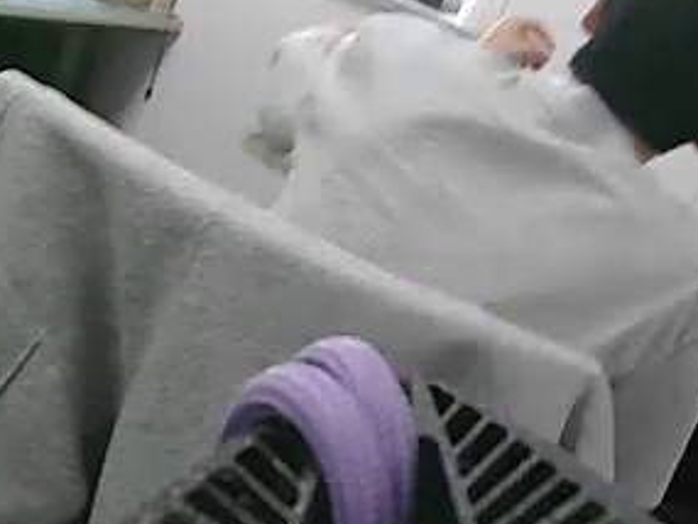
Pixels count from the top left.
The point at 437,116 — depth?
around 0.786 m
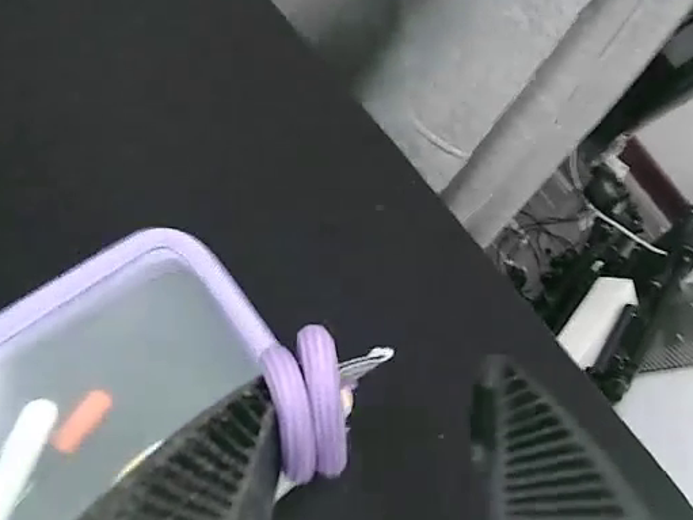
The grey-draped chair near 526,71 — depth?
around 0.459 m
